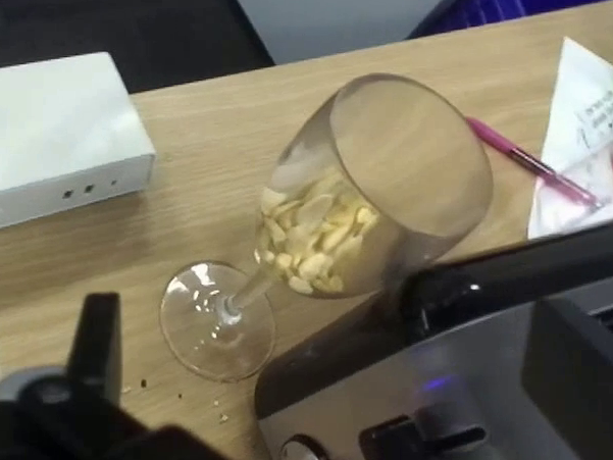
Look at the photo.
What's the depth to the surface at (118, 459)? Answer in metres. Tell me briefly.
The depth of the surface at (118, 459) is 0.090 m.
Depth to the surface at (586, 257), please. Answer in metres. Use a full sentence.
Looking through the camera, the surface at (586, 257) is about 0.380 m away.
is the camera less than 2 m away from the surface at (612, 107)
Yes or no?
Yes
What depth would a depth sensor at the camera report for the surface at (511, 391)? Answer in metres. Use a full sentence.
The z-distance from the camera to the surface at (511, 391) is 0.320 m.
Estimate depth: the surface at (404, 249). Answer in metres. Use a full sentence.
The surface at (404, 249) appears at a camera distance of 0.321 m.
Is the surface at (425, 297) nearer the camera than the surface at (163, 203), or is it the reverse? Use a full sentence.
Between the surface at (425, 297) and the surface at (163, 203), the one that comes first in depth is the surface at (425, 297).
